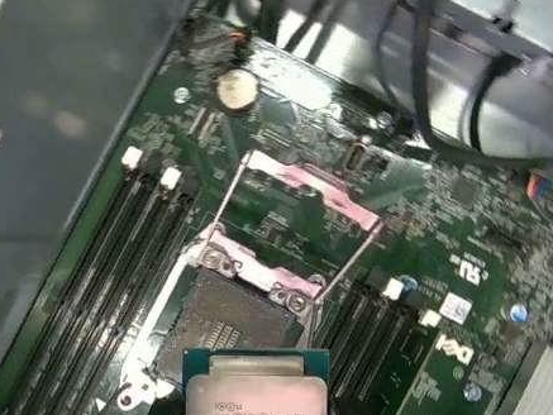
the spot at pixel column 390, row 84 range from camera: 273 millimetres
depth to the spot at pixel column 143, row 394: 237 millimetres
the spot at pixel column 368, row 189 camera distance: 255 millimetres
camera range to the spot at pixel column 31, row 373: 233 millimetres
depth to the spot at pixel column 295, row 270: 250 millimetres
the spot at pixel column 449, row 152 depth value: 251 millimetres
